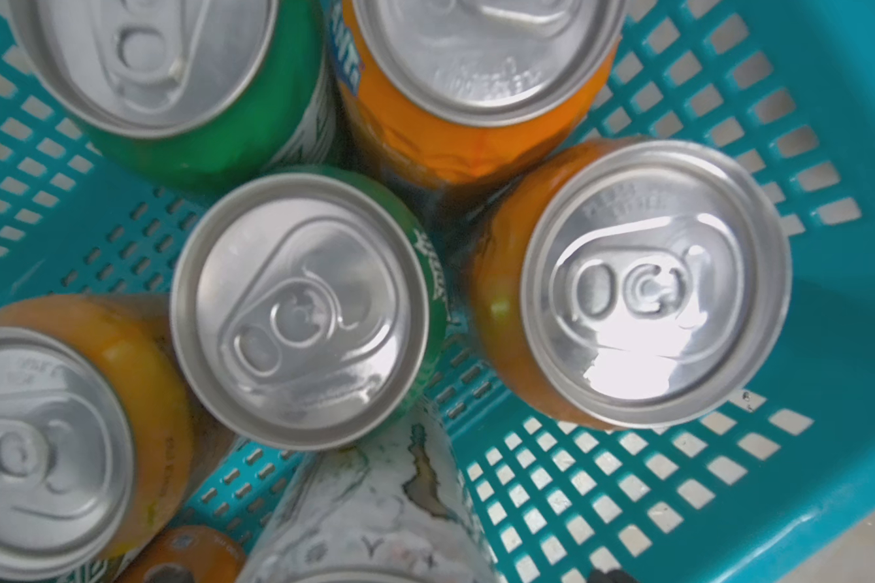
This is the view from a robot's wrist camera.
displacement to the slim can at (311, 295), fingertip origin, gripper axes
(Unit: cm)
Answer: left by 1, then up by 6, then forward by 2
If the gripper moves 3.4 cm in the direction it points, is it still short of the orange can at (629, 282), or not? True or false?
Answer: false
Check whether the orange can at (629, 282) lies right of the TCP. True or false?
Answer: true
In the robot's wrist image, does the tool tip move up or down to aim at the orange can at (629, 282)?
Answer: up
